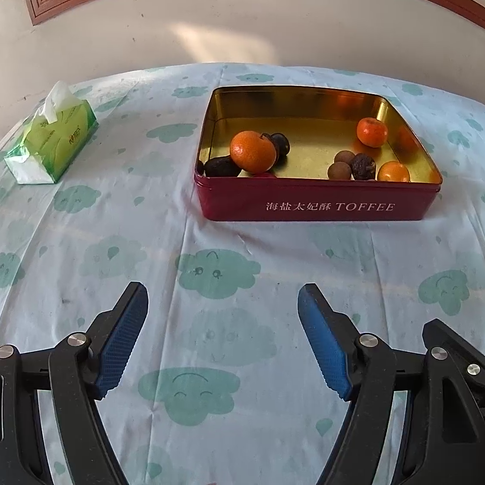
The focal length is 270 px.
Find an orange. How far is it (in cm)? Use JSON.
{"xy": [252, 150], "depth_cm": 22.3}
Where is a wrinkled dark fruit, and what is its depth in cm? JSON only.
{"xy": [223, 166], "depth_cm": 24.8}
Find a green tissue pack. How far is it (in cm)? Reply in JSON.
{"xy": [60, 129], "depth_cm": 30.3}
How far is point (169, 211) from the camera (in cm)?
25.5
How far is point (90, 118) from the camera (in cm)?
35.5
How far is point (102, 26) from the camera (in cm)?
53.1
